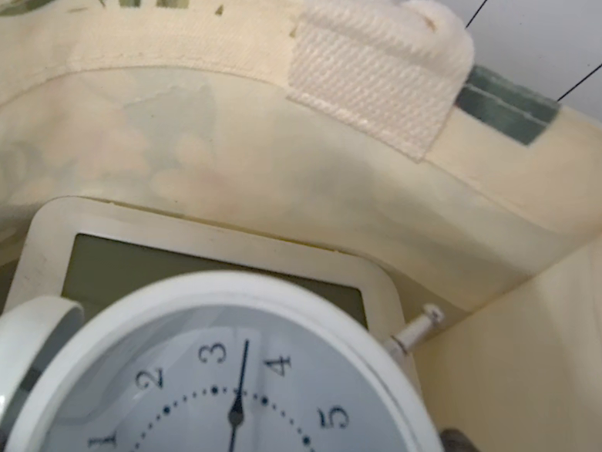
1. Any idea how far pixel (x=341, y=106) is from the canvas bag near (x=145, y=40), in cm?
Roughly 5.5 cm.
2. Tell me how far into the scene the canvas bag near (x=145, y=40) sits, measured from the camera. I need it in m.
Roughly 0.128 m.
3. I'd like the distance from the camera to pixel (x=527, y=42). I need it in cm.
Roughly 35.8 cm.
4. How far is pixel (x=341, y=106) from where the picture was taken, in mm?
Roughly 139 mm.
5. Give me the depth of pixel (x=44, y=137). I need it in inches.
Roughly 5.5 in.
